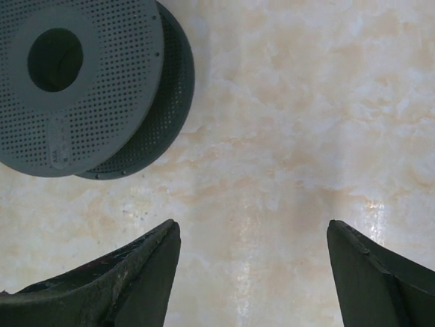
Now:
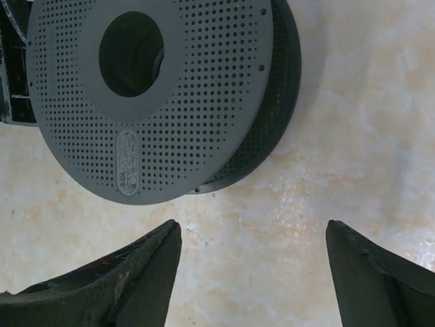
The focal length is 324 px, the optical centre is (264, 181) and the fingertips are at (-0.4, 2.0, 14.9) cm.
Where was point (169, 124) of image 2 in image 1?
[92, 105]
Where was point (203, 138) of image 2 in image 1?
[120, 110]
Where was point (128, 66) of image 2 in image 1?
[54, 73]
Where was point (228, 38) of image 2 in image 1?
[131, 38]
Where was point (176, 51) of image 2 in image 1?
[92, 51]
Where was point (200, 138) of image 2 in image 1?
[118, 110]
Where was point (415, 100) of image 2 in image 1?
[281, 75]
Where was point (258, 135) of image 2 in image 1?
[168, 119]
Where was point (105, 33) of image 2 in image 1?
[32, 47]
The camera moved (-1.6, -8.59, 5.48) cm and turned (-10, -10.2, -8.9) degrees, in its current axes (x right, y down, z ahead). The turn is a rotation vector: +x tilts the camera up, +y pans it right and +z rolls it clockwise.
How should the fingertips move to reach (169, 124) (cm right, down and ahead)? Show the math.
Same point in image 1: (92, 105)
Lens distortion: small
Corrected for the turn = (92, 105) rotated by (10, 10.2, 8.9) degrees = (170, 29)
Shift in y = 29 - 124 = -95 px
Pixels from centre = 29 - 181 = -152 px
Depth = (focal length × move down - pixels from centre × move ahead) / shift = (324 × (-8.59) - (-152) × 5.48) / (-95) = (-2783.16 - (-832.96)) / (-95) = -1950.2 / (-95) = 20.5 cm
Right of the camera = (x - centre x) × depth / focal length = (169 - 264) × 20.5 / 324 = -6.0 cm
Down from the camera = (y - centre y) × depth / focal length = (124 - 181) × 20.5 / 324 = -3.6 cm
From the fingertips = (right, down, depth) - fingertips = (-6.0, -3.6, 20.5) - (-0.4, 2.0, 14.9) = (-5.6, -5.6, 5.6) cm
Between the fingers? no
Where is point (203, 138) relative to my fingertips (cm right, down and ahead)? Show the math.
Same point in image 1: (120, 110)
Lens distortion: small
Corrected for the turn = (120, 110) rotated by (10, 10.2, 8.9) degrees = (195, 36)
Shift in y = 36 - 138 = -102 px
Pixels from centre = 36 - 181 = -145 px
Depth = (focal length × move down - pixels from centre × move ahead) / shift = (324 × (-8.59) - (-145) × 5.48) / (-102) = (-2783.16 - (-794.6)) / (-102) = -1988.56 / (-102) = 19.5 cm
Right of the camera = (x - centre x) × depth / focal length = (203 - 264) × 19.5 / 324 = -3.7 cm
Down from the camera = (y - centre y) × depth / focal length = (138 - 181) × 19.5 / 324 = -2.6 cm
From the fingertips = (right, down, depth) - fingertips = (-3.7, -2.6, 19.5) - (-0.4, 2.0, 14.9) = (-3.3, -4.6, 4.6) cm
Between the fingers? no
